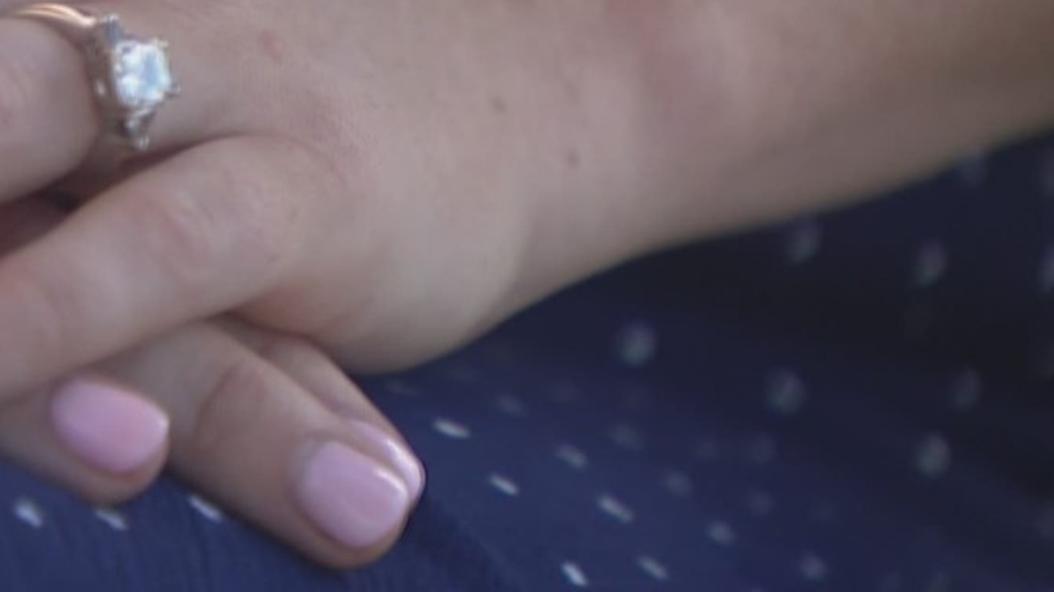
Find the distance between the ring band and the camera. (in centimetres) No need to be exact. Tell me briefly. Approximately 34 cm.
